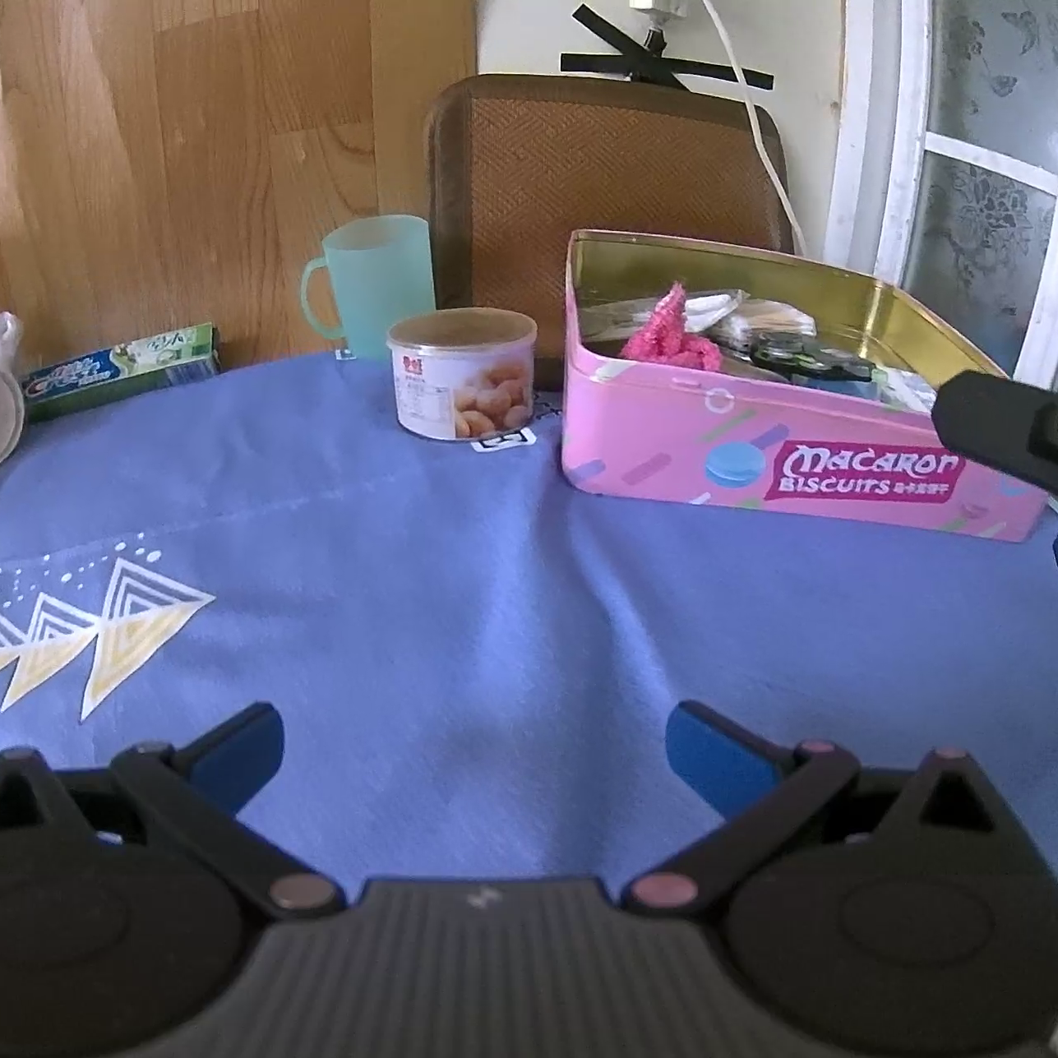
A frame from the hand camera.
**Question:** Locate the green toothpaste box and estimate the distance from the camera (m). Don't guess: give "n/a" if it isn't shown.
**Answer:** (121, 371), 0.404 metres

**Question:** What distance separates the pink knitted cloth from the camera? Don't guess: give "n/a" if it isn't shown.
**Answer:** ~0.263 metres

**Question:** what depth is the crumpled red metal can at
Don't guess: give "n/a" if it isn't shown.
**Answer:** n/a

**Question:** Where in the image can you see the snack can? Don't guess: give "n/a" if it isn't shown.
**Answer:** (462, 372)

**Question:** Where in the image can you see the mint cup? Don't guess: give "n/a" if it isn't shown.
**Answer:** (378, 284)

